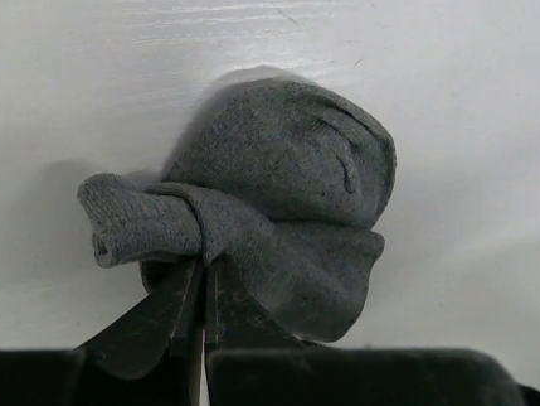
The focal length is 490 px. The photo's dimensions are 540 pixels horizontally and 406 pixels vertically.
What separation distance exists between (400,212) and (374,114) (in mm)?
49

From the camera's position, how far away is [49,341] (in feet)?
0.526

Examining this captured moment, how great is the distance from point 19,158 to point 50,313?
0.055 metres

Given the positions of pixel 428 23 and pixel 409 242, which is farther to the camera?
pixel 409 242

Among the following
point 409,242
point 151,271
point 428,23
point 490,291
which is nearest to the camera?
point 151,271

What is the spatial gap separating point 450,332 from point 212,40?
0.677 ft

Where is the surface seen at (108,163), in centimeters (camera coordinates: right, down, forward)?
(-4.8, -1.2, 14.2)

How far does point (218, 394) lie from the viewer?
0.105 feet

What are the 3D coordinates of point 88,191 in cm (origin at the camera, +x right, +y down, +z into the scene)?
(-5.1, -0.3, 13.3)

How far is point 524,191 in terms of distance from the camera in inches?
9.49

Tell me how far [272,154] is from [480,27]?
0.094 metres

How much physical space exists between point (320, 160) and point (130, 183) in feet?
0.197

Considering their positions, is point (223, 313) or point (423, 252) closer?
point (223, 313)

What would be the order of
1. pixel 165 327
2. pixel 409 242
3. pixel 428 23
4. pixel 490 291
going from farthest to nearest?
pixel 490 291
pixel 409 242
pixel 428 23
pixel 165 327

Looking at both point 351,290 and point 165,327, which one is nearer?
point 165,327

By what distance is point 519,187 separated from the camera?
238 mm

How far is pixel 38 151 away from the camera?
0.131 m

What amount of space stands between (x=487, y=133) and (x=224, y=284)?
149mm

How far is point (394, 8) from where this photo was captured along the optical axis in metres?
0.163

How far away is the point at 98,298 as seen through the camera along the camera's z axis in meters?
0.162

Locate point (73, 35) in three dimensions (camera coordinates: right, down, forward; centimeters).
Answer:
(-5.1, -4.3, 12.3)

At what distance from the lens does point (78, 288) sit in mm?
156

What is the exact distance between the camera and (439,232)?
22.7 centimetres
